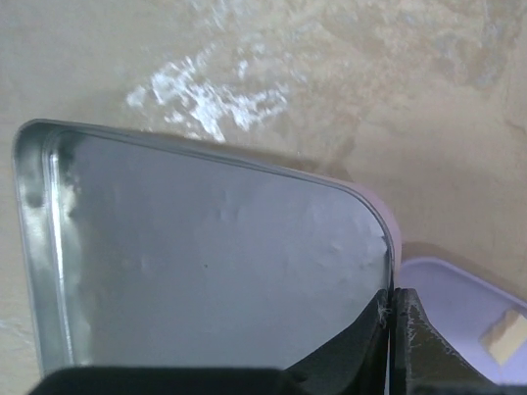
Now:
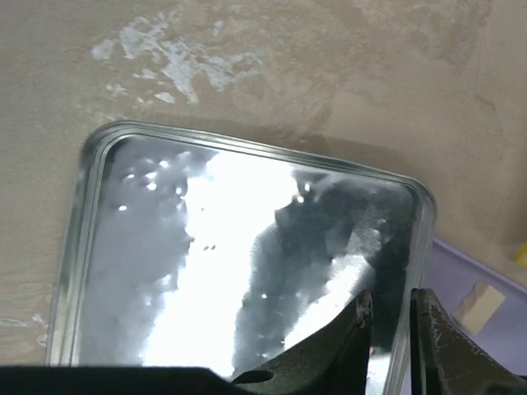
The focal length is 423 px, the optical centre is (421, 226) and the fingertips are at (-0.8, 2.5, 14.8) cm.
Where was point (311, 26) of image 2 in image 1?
[333, 61]
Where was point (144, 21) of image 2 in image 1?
[173, 67]
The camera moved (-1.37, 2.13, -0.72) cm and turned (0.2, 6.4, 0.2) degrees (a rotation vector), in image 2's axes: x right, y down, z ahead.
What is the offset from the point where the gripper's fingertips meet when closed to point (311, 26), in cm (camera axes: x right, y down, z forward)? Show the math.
In image 1: (333, 61)
Lens distortion: small
Without the rotation = (333, 61) rotated by (-0.2, -6.4, -0.2) degrees = (282, 58)
Disparity in y = 58 - 26 = 32 px
Pixels from centre = 58 - 226 = -168 px
Depth = (focal length * move down - pixels from centre * move ahead) / disparity = (423 * 2.13 - (-168) * (-0.72)) / 32 = (900.99 - 120.96) / 32 = 780.03 / 32 = 24.4 cm
Right of the camera ≈ -6.5 cm
Down from the camera ≈ -11.6 cm
From the fingertips = (right, down, depth) - fingertips = (-6.5, -11.6, 24.4) - (-0.8, 2.5, 14.8) = (-5.7, -14.1, 9.6) cm
Would the fingertips close on that exact spot? no
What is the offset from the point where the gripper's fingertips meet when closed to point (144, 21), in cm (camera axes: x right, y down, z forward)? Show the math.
In image 1: (173, 67)
Lens distortion: small
Without the rotation = (173, 67) rotated by (-0.2, -6.4, -0.2) degrees = (105, 58)
Disparity in x = 105 - 144 = -39 px
Pixels from centre = 105 - 421 = -316 px
Depth = (focal length * move right - pixels from centre * move ahead) / disparity = (423 * (-1.37) - (-316) * (-0.72)) / (-39) = (-579.51 - 227.52) / (-39) = -807.03 / (-39) = 20.7 cm
Right of the camera ≈ -13.8 cm
Down from the camera ≈ -10.2 cm
From the fingertips = (right, down, depth) - fingertips = (-13.8, -10.2, 20.7) - (-0.8, 2.5, 14.8) = (-13.0, -12.7, 5.9) cm
Would the fingertips close on that exact spot? no
